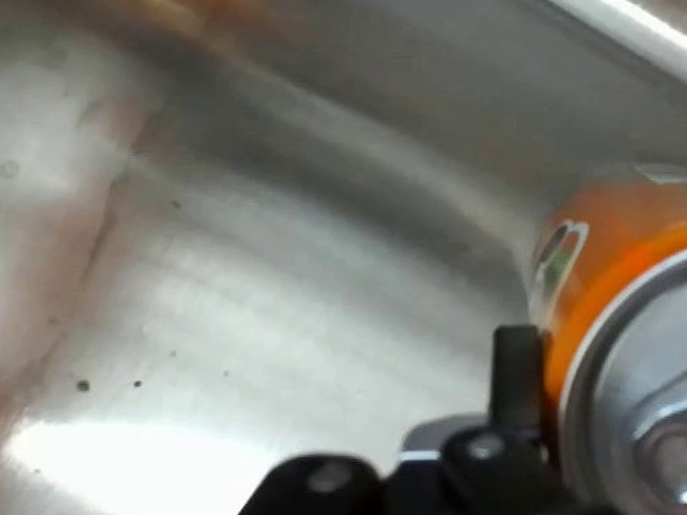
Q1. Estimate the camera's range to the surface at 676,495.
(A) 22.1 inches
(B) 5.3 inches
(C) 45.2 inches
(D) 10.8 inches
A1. (B)

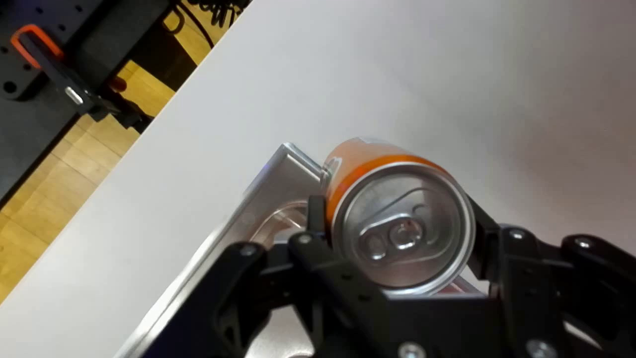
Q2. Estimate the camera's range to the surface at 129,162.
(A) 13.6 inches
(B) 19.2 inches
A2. (A)

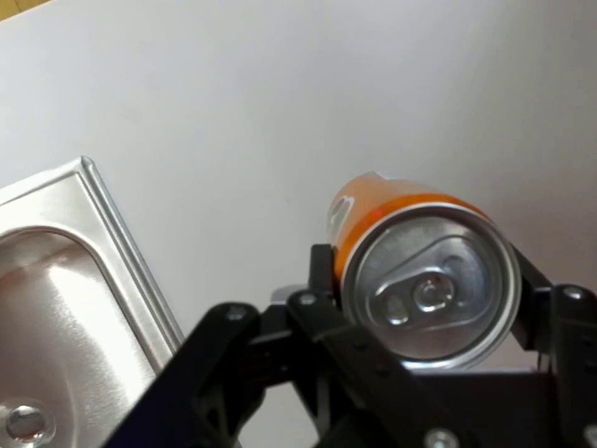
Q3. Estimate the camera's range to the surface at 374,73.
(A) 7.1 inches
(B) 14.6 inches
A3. (B)

